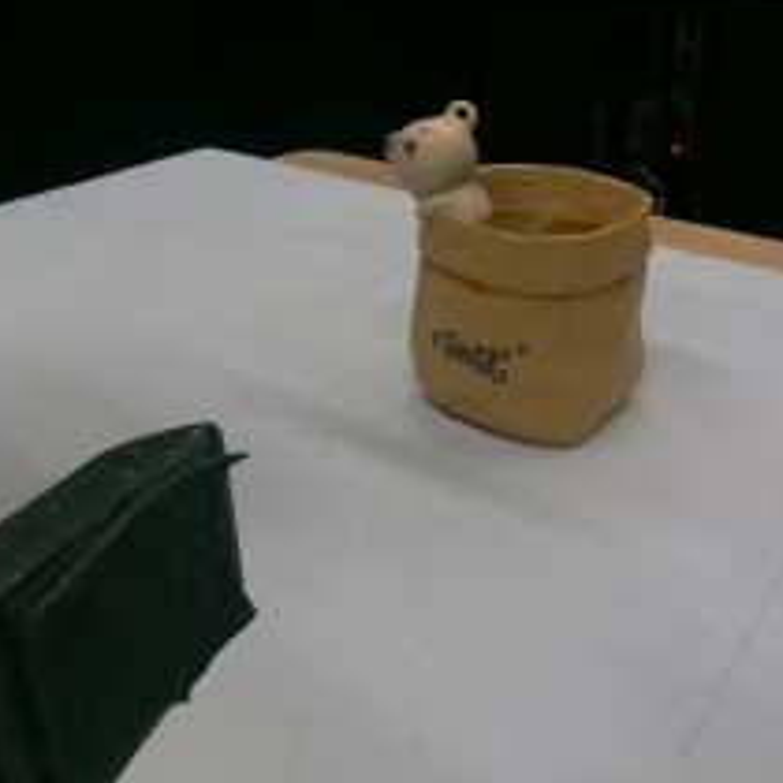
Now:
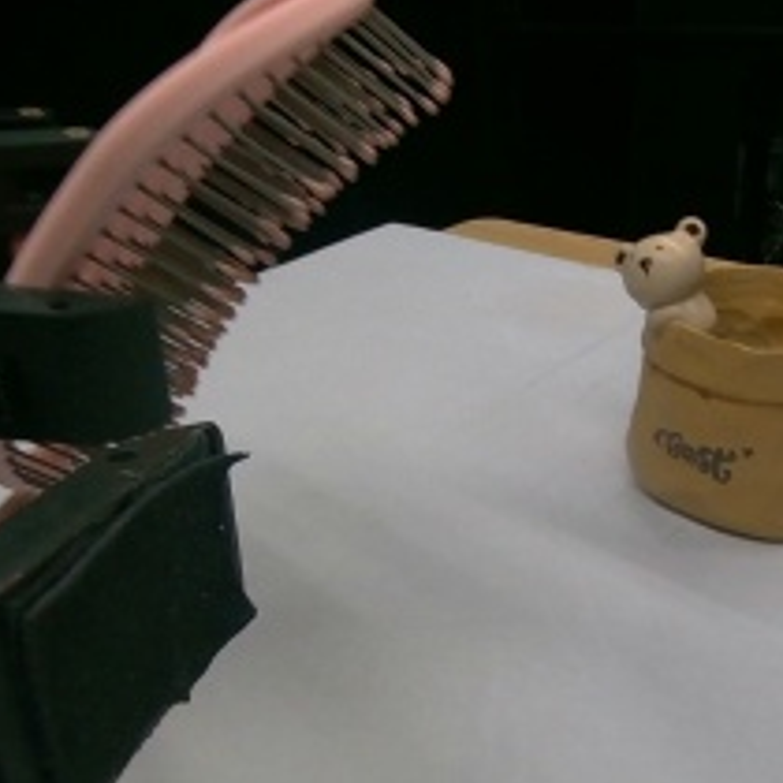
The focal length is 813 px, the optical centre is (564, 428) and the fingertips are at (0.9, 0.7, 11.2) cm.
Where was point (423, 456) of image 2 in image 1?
[199, 369]
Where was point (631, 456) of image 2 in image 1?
[417, 365]
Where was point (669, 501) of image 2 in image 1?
[455, 410]
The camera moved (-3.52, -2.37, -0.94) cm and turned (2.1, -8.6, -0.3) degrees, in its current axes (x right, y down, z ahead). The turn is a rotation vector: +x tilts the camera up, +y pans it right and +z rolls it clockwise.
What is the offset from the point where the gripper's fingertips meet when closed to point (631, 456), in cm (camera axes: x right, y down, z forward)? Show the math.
Same point in image 1: (417, 365)
Lens distortion: small
Without the rotation = (417, 365) rotated by (-2.1, 8.6, 0.3) degrees = (541, 395)
Shift in x = 541 − 631 = -90 px
Pixels from centre = 541 − 564 = -23 px
Depth = (focal length × move right − pixels from centre × move ahead) ÷ shift = (813 × (-3.52) − (-23) × (-0.94)) ÷ (-90) = (-2861.76 − 21.62) ÷ (-90) = -2883.38 ÷ (-90) = 32.0 cm
Right of the camera = (x − centre x) × depth ÷ focal length = (631 − 564) × 32.0 ÷ 813 = 2.6 cm
Down from the camera = (y − centre y) × depth ÷ focal length = (456 − 428) × 32.0 ÷ 813 = 1.1 cm
From the fingertips = (right, down, depth) − fingertips = (2.6, 1.1, 32.0) − (0.9, 0.7, 11.2) = (1.7, 0.4, 20.8) cm
Would the fingertips close on that exact spot? no
